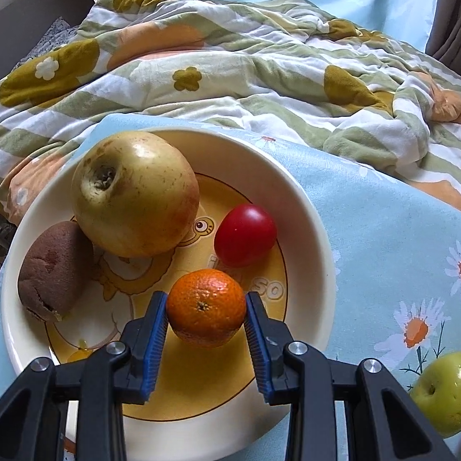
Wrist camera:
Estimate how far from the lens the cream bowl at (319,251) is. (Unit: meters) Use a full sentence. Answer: The distance between the lens and the cream bowl at (319,251) is 0.113 m.
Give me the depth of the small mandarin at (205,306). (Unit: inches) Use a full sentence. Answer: The camera sees the small mandarin at (205,306) at a depth of 4.0 in.
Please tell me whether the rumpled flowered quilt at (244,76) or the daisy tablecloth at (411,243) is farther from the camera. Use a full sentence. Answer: Of the rumpled flowered quilt at (244,76) and the daisy tablecloth at (411,243), the camera is farther from the rumpled flowered quilt.
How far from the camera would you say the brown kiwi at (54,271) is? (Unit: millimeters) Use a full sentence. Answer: The brown kiwi at (54,271) lies at roughly 125 mm from the camera.
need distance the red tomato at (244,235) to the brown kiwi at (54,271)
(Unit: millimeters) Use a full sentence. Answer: The real-world distance between the red tomato at (244,235) and the brown kiwi at (54,271) is approximately 106 mm.
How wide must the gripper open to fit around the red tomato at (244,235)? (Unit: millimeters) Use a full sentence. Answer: A grasp on the red tomato at (244,235) requires a jaw opening of about 30 mm.
